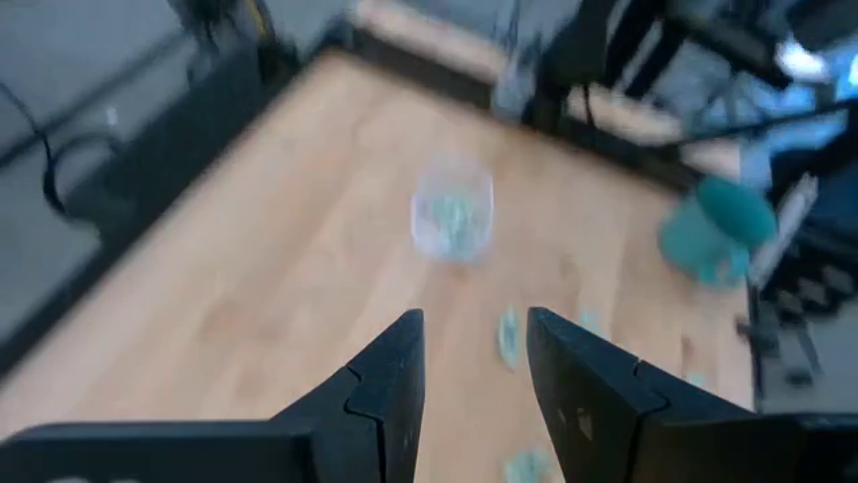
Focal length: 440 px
Question: Let's figure out how wide the teal mug at column 721, row 222 is. Round it. Don't use digits.
Answer: ten centimetres

